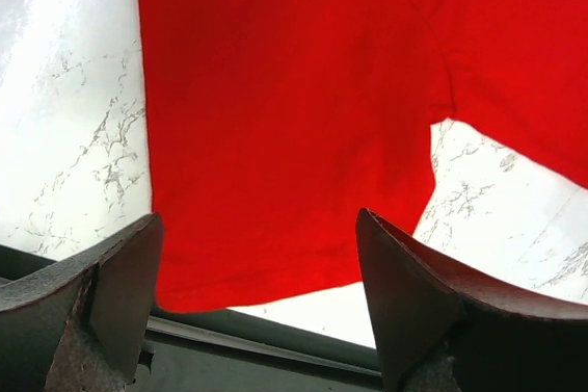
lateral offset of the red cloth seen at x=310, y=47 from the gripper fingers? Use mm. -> right 26 millimeters
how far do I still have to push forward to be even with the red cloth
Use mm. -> 92 millimeters
